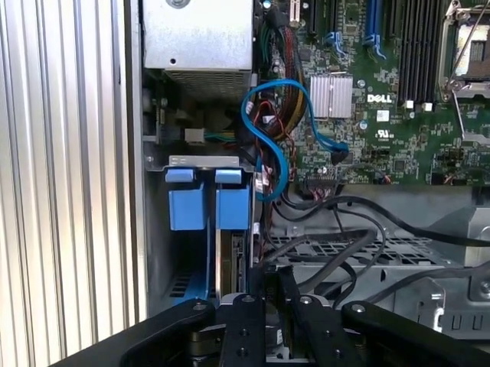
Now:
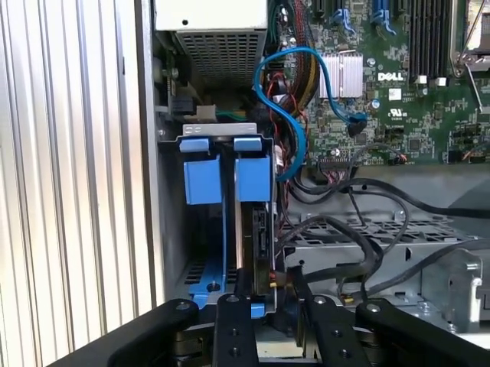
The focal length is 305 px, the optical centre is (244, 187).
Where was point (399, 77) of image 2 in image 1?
[388, 99]
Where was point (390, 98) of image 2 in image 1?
[378, 119]
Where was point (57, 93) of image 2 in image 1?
[53, 101]
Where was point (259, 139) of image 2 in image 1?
[239, 172]
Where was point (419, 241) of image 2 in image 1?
[394, 264]
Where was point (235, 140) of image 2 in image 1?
[217, 172]
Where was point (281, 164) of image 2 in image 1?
[266, 183]
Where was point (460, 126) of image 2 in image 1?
[444, 149]
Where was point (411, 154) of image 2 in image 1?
[396, 174]
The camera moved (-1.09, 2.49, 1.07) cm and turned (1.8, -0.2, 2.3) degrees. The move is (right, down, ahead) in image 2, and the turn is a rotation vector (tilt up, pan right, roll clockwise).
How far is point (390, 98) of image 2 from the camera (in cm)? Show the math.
Same point in image 1: (378, 119)
Lens distortion: small
Without the rotation = (378, 119) rotated by (-1.8, 0.2, -2.3) degrees = (376, 124)
Disparity in y = 124 − 98 = 26 px
Pixels from centre = 124 − 187 = -63 px
Depth = (focal length × move down − pixels from centre × move ahead) / disparity = (305 × 2.49 − (-63) × 1.07) / 26 = (759.45 − (-67.41)) / 26 = 826.86 / 26 = 31.8 cm
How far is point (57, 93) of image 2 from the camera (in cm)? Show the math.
Same point in image 1: (53, 101)
Lens distortion: small
Without the rotation = (53, 101) rotated by (-1.8, 0.2, -2.3) degrees = (53, 119)
Disparity in y = 119 − 93 = 26 px
Pixels from centre = 119 − 187 = -68 px
Depth = (focal length × move down − pixels from centre × move ahead) / disparity = (305 × 2.49 − (-68) × 1.07) / 26 = (759.45 − (-72.76)) / 26 = 832.21 / 26 = 32.0 cm
